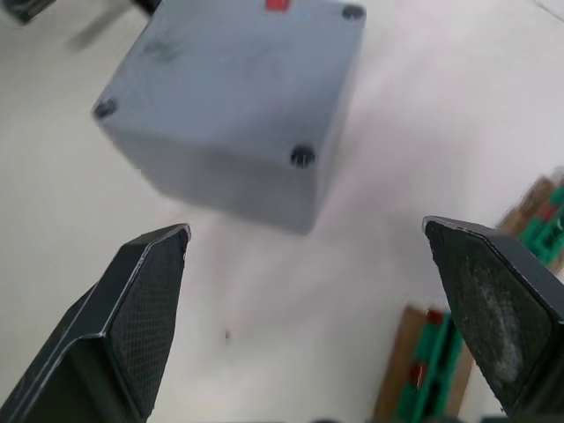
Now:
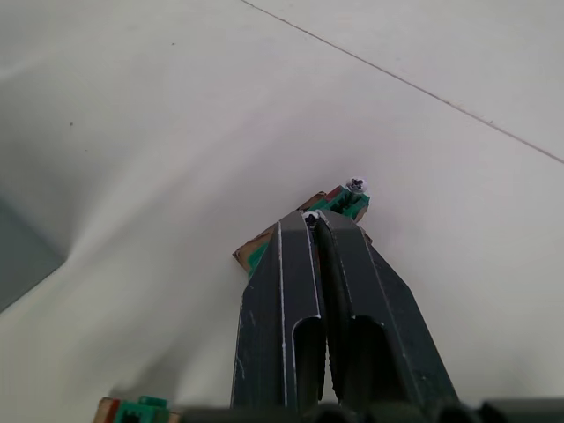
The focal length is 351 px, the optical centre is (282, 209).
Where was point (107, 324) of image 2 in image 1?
[391, 263]
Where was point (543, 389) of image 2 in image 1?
out of view
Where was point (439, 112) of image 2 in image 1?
out of view
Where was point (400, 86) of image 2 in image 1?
out of view
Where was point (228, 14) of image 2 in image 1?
out of view
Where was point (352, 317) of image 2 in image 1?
on the gripper
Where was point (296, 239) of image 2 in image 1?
on the gripper
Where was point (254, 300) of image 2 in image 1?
on the gripper
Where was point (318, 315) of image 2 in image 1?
on the gripper
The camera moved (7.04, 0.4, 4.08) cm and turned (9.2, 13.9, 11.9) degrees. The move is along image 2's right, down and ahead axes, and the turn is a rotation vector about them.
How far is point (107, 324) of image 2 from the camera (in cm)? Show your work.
Same point in image 1: (391, 263)
Lens distortion: small
Corrected for the turn = (391, 263) rotated by (-9.2, -13.9, -11.9) degrees = (319, 303)
Disparity in x = 319 - 107 = 212 px
Pixels from centre = 319 - 282 = 37 px
Depth = (focal length * move right - pixels from centre * move ahead) / disparity = (351 * 7.04 - 37 * 4.08) / 212 = (2471.04 - 150.96) / 212 = 2320.08 / 212 = 10.9 cm
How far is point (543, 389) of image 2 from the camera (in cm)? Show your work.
Same point in image 1: out of view, so can't triangulate
Depth by eye: about 10.1 cm
